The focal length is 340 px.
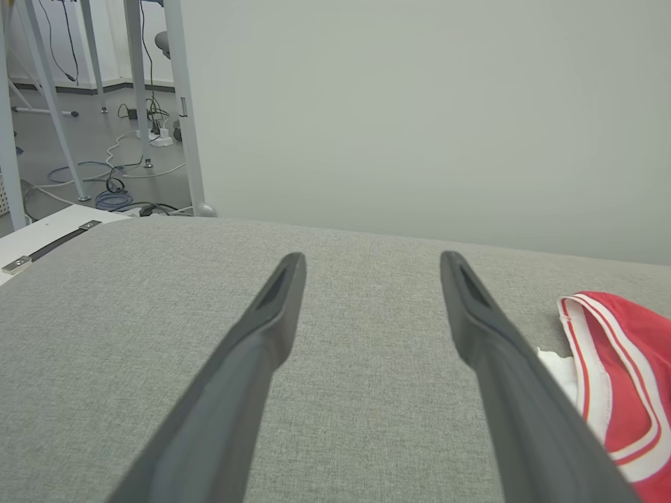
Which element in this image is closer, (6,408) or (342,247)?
(6,408)

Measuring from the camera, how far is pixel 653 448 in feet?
0.655

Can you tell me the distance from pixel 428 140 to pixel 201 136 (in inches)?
16.52

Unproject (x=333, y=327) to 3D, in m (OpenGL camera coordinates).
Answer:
(-0.001, -0.064, -0.291)

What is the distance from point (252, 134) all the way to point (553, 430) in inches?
25.62

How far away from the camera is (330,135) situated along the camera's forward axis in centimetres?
60.4

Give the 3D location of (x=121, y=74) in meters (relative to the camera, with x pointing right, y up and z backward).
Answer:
(-1.693, 1.410, -2.721)

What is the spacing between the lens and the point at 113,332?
0.927 ft

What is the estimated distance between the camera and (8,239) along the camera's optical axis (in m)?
0.701

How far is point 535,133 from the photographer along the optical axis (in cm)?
54.8

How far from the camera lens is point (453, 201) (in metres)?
0.638

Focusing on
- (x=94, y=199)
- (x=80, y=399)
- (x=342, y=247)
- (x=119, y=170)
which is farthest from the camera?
(x=119, y=170)

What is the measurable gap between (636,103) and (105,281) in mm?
771

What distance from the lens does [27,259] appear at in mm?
649

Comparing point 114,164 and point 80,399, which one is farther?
point 114,164

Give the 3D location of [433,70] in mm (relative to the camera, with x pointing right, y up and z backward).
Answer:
(155, 288, -520)

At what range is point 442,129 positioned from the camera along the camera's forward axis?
56.8 centimetres

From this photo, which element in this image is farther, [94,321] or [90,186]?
[90,186]

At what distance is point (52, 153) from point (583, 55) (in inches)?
77.70

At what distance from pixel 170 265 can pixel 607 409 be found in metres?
0.395

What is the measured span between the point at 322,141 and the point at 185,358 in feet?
1.497

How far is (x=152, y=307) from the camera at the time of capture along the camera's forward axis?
1.000ft

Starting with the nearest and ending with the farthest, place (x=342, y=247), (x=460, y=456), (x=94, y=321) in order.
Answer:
(x=460, y=456), (x=94, y=321), (x=342, y=247)
